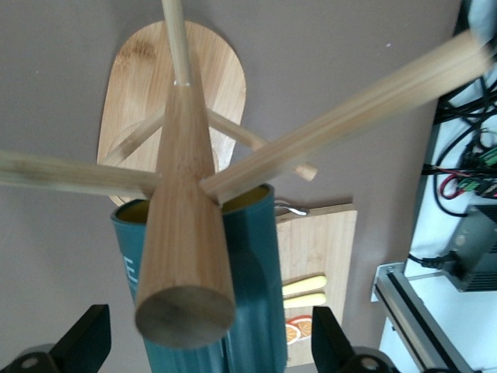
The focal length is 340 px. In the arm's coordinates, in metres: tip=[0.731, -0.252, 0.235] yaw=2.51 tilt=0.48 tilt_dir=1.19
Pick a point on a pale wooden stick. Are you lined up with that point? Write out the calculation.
Pale wooden stick: at (460, 60)
Going straight down, the gripper lands at: (192, 137)
Error right in the image: about 0.054 m
Error up in the image: about 0.126 m
Image right, in the arm's axes = (cos(yaw), sin(yaw)) = (cos(2.51), sin(2.51)) = (-0.807, 0.590)
Image up, in the arm's axes = (-sin(yaw), cos(yaw)) = (-0.590, -0.807)
Move = error right * image right + error up * image up = 0.054 * (-0.807, 0.590) + 0.126 * (-0.590, -0.807) = (-0.118, -0.070) m
Target = tip + move = (0.731, -0.252) + (-0.118, -0.070) = (0.613, -0.322) m
Length of the move = sqrt((-0.118)^2 + (-0.070)^2) = 0.137 m
Lined up (within 0.02 m)? 0.137 >= 0.02, so no
